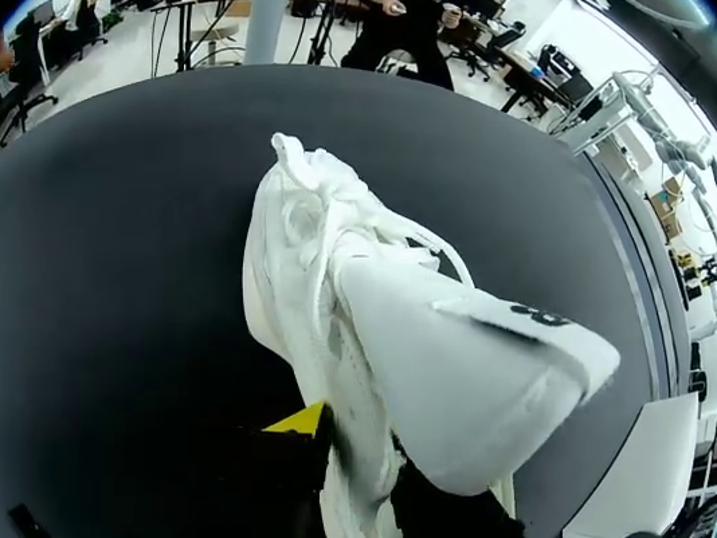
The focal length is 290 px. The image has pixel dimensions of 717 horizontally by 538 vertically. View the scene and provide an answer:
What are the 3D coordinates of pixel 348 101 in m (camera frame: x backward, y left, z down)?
(-0.306, 0.012, -0.208)

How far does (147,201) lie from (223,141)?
0.295ft

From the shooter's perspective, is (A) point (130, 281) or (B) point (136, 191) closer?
(A) point (130, 281)

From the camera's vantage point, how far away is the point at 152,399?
0.416 ft

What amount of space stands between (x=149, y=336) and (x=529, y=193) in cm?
47.4

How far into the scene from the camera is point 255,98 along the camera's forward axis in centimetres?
26.3

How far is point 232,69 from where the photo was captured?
28.2 centimetres

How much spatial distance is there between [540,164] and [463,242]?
1.172 ft

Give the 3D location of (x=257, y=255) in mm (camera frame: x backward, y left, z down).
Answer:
(-154, 57, -8)

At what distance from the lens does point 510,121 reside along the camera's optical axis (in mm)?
484

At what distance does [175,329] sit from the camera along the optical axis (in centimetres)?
15.1

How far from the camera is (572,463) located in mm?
195

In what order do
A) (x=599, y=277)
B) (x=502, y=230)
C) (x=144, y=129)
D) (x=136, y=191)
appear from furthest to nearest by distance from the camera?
(x=599, y=277), (x=502, y=230), (x=144, y=129), (x=136, y=191)

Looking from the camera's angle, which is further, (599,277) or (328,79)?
(599,277)

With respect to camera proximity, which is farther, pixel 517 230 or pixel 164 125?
pixel 517 230

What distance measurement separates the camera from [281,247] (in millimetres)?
138

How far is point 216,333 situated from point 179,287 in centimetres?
4.2

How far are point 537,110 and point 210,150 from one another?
4680mm

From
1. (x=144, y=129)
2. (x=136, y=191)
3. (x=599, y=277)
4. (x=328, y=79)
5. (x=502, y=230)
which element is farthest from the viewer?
(x=599, y=277)

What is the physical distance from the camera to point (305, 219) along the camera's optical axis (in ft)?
0.452

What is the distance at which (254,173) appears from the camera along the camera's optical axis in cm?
21.8

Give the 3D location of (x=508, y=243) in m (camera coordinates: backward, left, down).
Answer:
(-0.285, -0.167, -0.032)
